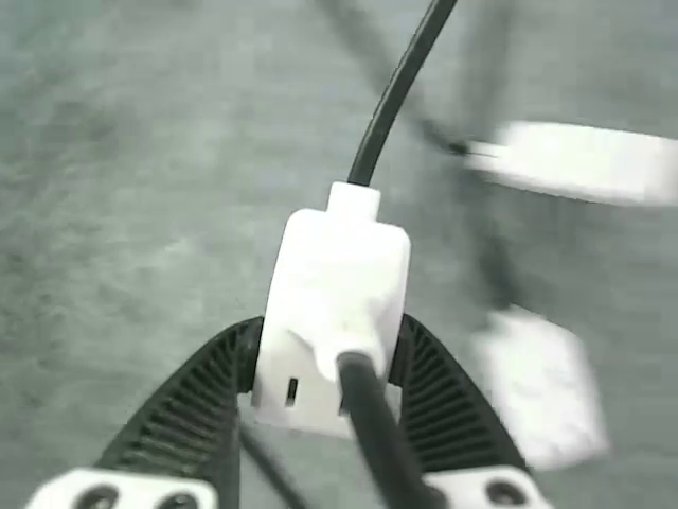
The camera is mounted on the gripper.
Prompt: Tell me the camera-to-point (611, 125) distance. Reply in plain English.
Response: That's 7.4 in.

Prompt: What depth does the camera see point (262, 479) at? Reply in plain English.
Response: It's 7.8 in away.

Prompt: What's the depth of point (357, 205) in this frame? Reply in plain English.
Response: Roughly 4.7 in.

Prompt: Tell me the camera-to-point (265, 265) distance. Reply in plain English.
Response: It's 7.5 in away.

